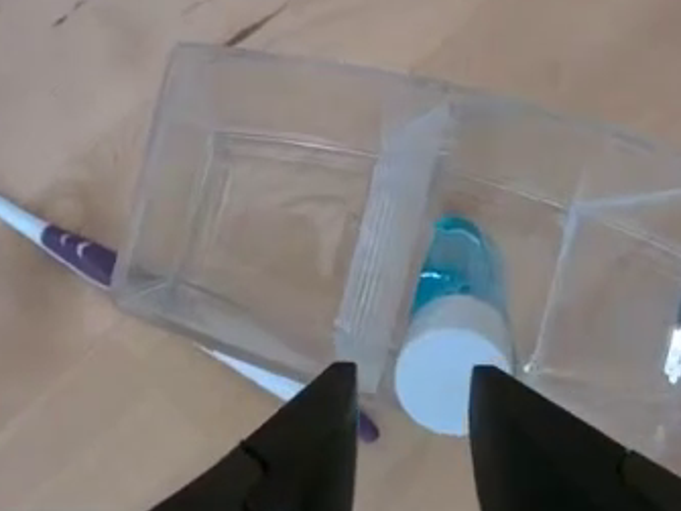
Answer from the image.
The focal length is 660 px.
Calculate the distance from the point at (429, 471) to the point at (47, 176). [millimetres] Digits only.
154
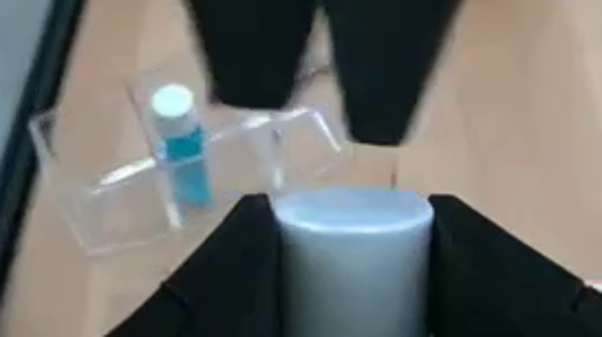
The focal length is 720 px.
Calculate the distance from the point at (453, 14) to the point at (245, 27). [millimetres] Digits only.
58
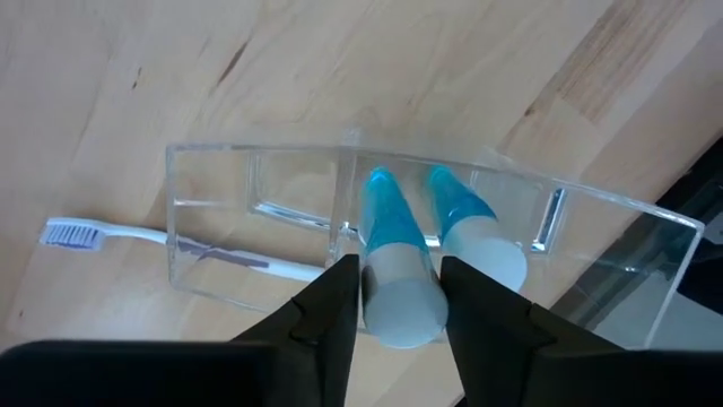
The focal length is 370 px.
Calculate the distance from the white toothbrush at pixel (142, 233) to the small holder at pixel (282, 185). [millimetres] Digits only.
86
